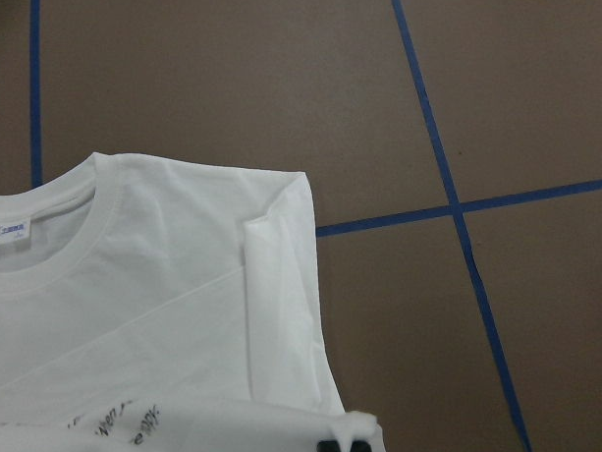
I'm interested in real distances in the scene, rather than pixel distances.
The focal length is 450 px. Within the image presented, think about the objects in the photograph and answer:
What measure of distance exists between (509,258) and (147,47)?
428mm

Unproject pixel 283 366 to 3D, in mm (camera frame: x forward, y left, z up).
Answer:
(394, 15, -121)

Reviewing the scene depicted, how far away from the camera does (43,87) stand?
46.9 centimetres

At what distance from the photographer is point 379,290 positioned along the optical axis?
1.365 ft

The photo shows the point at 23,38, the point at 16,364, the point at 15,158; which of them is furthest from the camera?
the point at 23,38

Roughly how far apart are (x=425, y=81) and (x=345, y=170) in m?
0.138

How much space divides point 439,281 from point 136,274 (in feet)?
0.908

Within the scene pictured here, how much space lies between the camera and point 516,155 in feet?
1.513

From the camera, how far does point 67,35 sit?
19.22 inches

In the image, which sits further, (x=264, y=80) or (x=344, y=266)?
(x=264, y=80)

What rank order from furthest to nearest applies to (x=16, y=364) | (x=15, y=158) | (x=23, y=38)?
(x=23, y=38)
(x=15, y=158)
(x=16, y=364)

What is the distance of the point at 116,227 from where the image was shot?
0.427m

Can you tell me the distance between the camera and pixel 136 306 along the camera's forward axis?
403 mm

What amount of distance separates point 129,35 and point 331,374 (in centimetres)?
40.8

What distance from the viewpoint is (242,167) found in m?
0.450

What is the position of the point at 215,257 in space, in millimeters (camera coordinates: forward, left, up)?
(421, 79, -30)

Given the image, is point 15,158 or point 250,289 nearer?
point 250,289

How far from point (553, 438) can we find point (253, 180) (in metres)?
0.349

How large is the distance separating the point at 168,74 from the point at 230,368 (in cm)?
30.6

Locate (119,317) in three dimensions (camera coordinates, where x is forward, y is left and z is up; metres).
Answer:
(0.399, 0.159, -0.080)

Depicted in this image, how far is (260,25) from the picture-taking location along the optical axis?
1.640ft

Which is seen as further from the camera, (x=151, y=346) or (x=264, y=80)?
(x=264, y=80)

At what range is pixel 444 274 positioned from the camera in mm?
422
